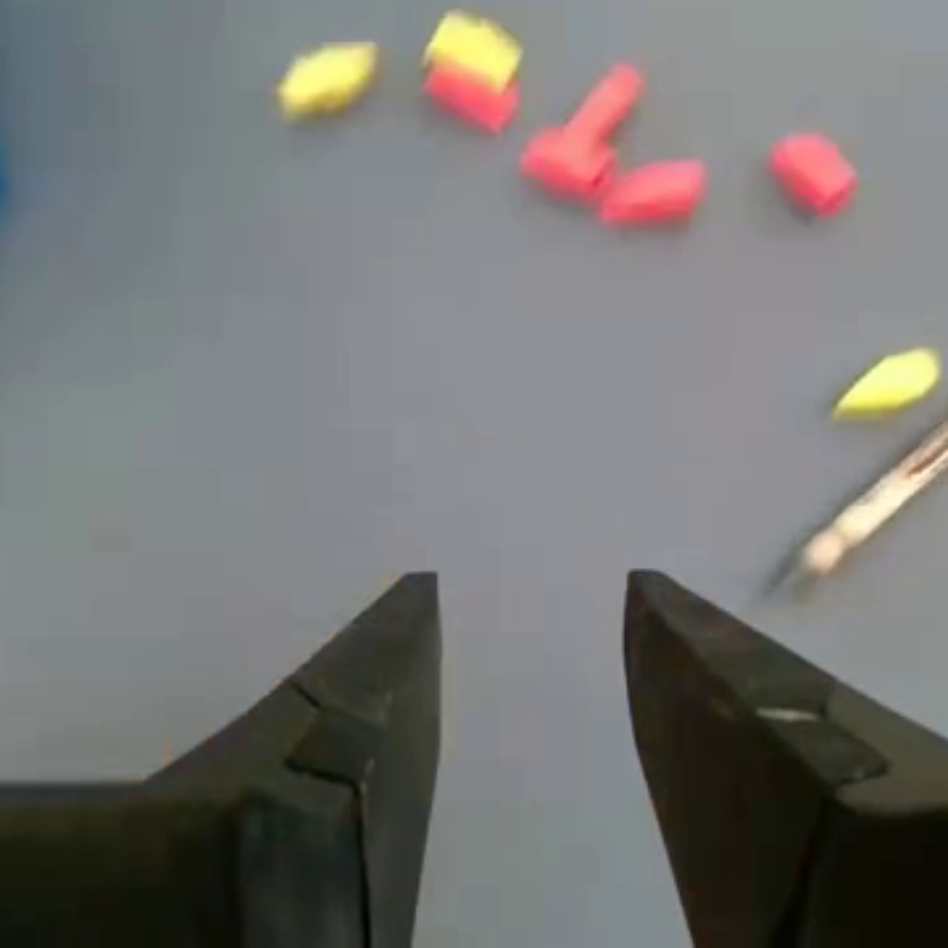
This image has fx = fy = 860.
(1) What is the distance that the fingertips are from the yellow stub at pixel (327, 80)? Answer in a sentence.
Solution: The yellow stub at pixel (327, 80) sits 18.6 centimeters from the gripper's fingertips.
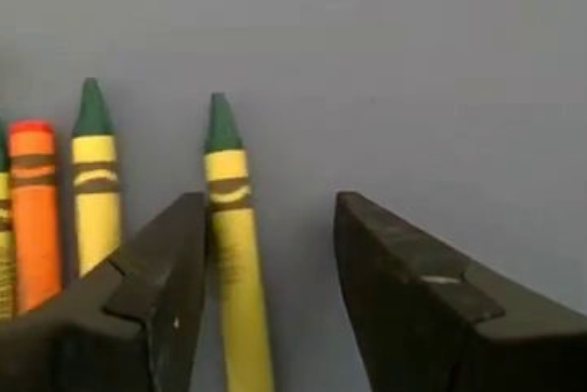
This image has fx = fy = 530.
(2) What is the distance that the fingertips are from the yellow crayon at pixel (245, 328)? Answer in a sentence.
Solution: The yellow crayon at pixel (245, 328) sits 2.2 centimeters from the gripper's fingertips.
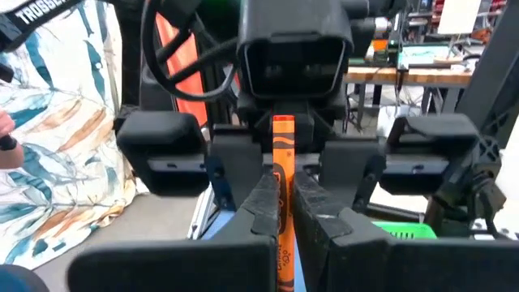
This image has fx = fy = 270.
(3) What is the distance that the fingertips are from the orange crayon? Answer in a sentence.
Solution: The orange crayon sits 2.7 centimeters from the gripper's fingertips.
